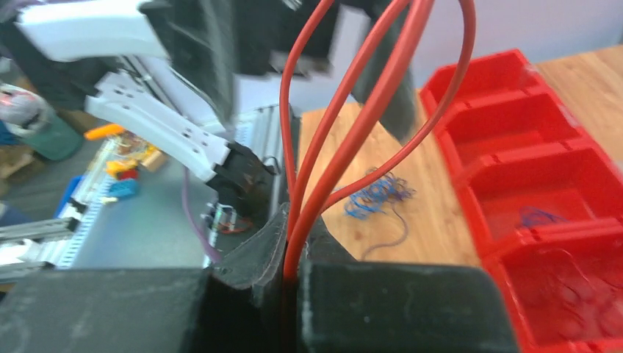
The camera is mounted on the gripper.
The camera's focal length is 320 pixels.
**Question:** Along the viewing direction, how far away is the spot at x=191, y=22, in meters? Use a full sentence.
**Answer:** The camera sees the spot at x=191, y=22 at a depth of 0.164 meters.

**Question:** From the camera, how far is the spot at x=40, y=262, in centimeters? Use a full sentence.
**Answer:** The spot at x=40, y=262 appears at a camera distance of 68.4 centimeters.

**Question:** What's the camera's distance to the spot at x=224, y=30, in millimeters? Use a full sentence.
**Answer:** In camera coordinates, the spot at x=224, y=30 has a depth of 133 millimeters.

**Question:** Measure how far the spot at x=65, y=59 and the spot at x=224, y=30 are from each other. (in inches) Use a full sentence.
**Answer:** From the spot at x=65, y=59 to the spot at x=224, y=30 it is 14.0 inches.

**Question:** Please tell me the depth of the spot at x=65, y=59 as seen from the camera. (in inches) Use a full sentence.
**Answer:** Relative to the camera, the spot at x=65, y=59 sits at a depth of 14.6 inches.

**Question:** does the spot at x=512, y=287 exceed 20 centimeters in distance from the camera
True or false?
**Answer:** true

